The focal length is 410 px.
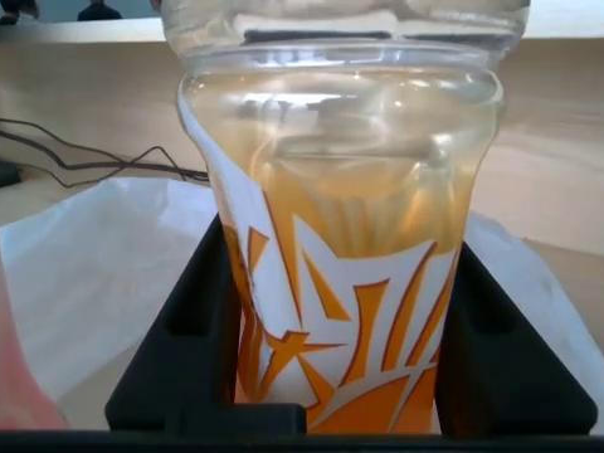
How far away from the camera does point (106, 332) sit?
216 millimetres

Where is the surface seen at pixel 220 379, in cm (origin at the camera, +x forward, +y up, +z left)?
(7.5, -2.8, 1.5)

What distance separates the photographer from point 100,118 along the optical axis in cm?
58.2

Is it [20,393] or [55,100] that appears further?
[55,100]

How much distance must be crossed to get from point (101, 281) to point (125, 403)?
6.67 inches

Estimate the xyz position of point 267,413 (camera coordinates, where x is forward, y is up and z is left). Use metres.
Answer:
(0.062, -0.028, 0.005)

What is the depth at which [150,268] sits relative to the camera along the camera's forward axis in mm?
228

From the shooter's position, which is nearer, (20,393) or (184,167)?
(20,393)

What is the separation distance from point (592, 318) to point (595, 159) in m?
0.122

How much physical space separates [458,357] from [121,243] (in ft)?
0.618

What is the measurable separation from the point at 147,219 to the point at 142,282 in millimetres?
35

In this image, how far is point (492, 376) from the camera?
7.0 centimetres

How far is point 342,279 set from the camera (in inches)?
2.96

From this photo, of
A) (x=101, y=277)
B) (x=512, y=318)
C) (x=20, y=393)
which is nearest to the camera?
(x=512, y=318)

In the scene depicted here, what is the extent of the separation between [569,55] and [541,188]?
0.100 metres

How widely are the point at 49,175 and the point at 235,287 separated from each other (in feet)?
1.749

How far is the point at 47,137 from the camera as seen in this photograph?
0.668 meters

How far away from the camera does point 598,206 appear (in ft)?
1.042

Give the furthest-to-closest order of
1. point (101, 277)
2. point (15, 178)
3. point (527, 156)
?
point (15, 178), point (527, 156), point (101, 277)

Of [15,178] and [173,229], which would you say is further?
[15,178]

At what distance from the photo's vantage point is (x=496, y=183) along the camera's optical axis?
1.152ft

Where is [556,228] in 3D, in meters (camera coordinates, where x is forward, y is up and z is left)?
(0.340, -0.002, -0.209)

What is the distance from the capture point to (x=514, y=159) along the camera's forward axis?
33.7 cm
